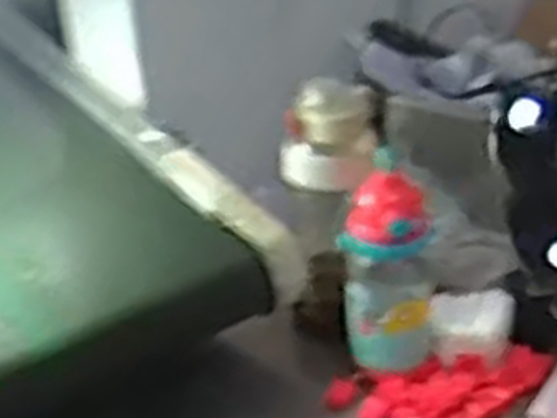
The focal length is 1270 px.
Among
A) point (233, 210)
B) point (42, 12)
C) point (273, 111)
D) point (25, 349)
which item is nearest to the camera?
point (25, 349)

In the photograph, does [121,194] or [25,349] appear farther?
[121,194]

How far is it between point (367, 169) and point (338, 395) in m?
0.211

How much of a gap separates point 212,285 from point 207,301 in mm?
17

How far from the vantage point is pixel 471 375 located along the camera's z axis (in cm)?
116.3

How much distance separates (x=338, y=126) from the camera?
3.864 ft

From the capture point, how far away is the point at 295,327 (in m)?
1.259

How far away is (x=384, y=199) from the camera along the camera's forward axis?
43.93 inches

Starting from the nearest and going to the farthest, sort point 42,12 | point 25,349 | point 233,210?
point 25,349, point 233,210, point 42,12

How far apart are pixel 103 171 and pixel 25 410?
0.242 m

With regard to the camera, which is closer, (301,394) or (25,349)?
(25,349)

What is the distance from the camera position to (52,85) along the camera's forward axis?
135.6 cm

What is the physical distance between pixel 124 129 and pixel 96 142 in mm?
67

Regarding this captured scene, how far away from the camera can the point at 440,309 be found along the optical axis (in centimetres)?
124.2

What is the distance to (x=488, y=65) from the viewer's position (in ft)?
4.133

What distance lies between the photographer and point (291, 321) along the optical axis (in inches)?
49.23

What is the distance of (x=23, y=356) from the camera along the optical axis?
1078mm

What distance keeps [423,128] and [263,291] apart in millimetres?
250

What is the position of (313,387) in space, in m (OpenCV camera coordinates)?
(0.035, 0.182, 1.291)

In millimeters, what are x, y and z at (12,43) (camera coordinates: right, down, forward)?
(-279, -173, 1374)

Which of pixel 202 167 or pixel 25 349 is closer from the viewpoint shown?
pixel 25 349

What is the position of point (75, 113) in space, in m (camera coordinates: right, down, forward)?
(-0.204, -0.096, 1.307)

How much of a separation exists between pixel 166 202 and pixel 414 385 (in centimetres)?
29.4
